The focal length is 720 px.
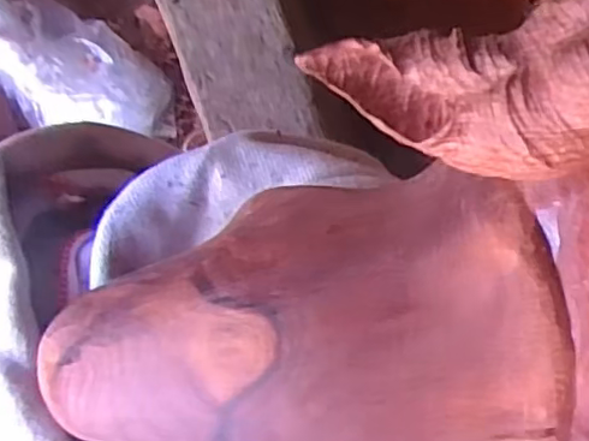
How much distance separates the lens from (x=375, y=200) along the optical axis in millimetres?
188

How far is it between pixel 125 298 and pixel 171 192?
5.7cm

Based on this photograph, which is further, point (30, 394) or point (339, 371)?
point (30, 394)

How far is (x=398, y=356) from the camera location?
0.165 m

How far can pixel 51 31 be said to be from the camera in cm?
42.5

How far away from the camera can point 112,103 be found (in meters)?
0.413

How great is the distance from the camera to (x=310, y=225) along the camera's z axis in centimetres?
18.5

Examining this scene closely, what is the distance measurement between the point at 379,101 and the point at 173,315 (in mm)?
76

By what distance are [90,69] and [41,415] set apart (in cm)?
24.6

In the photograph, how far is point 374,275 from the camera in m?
0.169

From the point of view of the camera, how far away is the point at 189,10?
369 mm

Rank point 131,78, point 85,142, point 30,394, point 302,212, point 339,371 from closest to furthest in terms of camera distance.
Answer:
1. point 339,371
2. point 302,212
3. point 30,394
4. point 85,142
5. point 131,78

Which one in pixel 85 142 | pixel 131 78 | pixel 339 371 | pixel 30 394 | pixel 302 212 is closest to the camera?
pixel 339 371

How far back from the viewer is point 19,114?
438 mm

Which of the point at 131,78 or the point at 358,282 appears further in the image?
the point at 131,78

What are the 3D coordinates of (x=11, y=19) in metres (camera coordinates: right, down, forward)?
(-0.151, -0.109, 0.419)

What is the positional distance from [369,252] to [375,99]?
43 millimetres

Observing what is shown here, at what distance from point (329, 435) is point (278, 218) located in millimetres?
58

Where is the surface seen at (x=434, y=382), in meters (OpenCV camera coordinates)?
(0.033, 0.038, 0.166)

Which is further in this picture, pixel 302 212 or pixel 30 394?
pixel 30 394

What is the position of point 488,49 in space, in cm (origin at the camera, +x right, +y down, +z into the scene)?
(3.7, -3.3, 13.4)

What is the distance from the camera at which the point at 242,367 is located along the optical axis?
0.553 ft

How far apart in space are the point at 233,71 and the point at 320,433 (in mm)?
228
